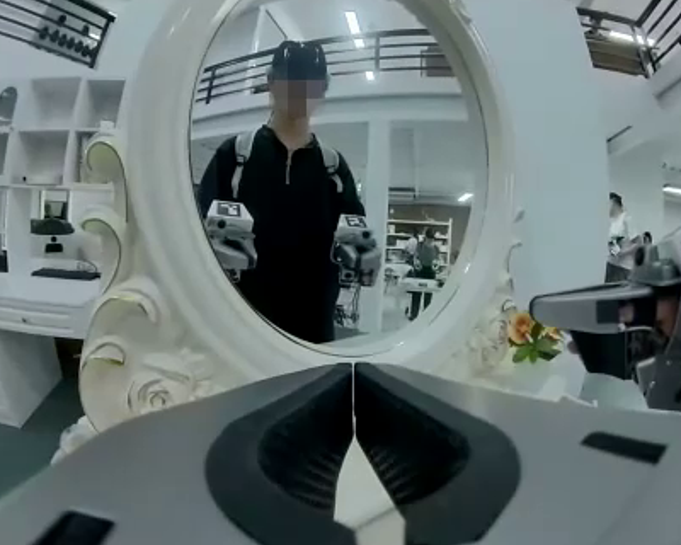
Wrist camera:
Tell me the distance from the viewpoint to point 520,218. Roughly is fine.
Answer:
About 41 centimetres
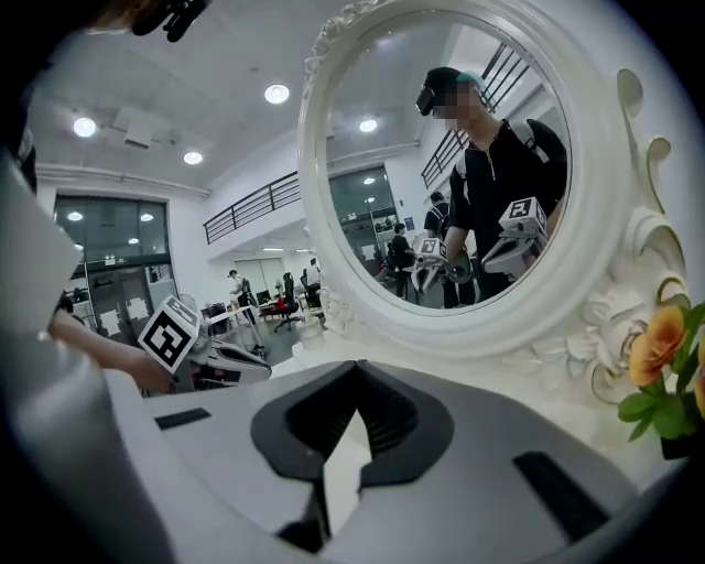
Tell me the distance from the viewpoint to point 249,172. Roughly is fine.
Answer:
About 394 centimetres
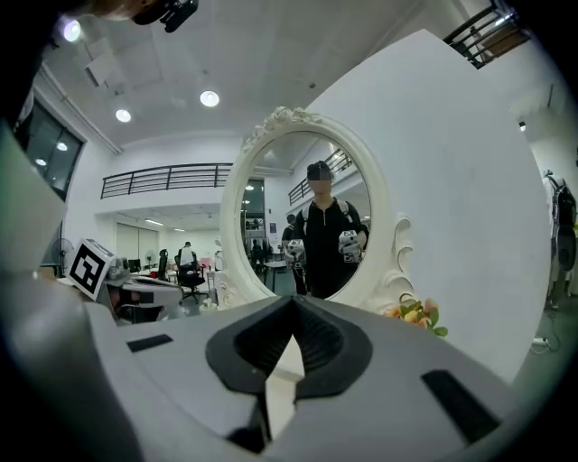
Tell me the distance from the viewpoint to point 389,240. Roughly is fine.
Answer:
About 26 centimetres
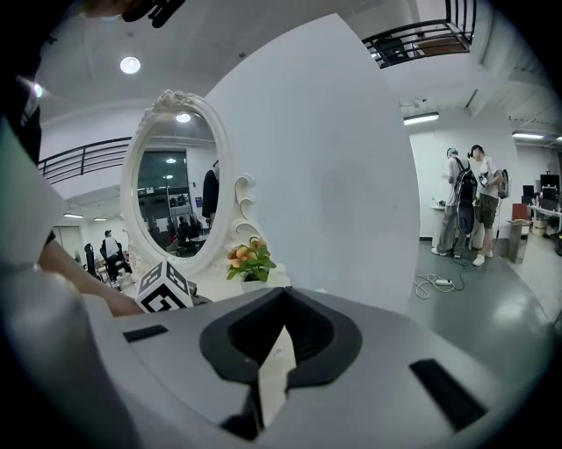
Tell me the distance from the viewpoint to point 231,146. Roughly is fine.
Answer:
About 34 centimetres
